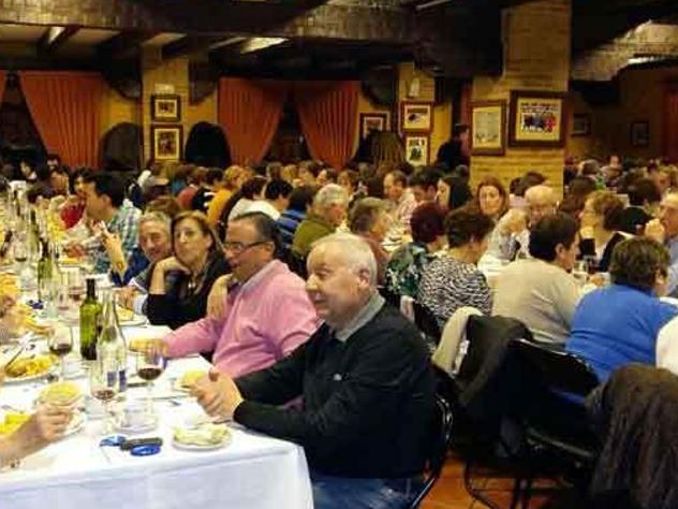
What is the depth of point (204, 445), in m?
2.279
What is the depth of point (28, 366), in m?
3.037
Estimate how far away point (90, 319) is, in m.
3.342
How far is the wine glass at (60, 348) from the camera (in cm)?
305.5
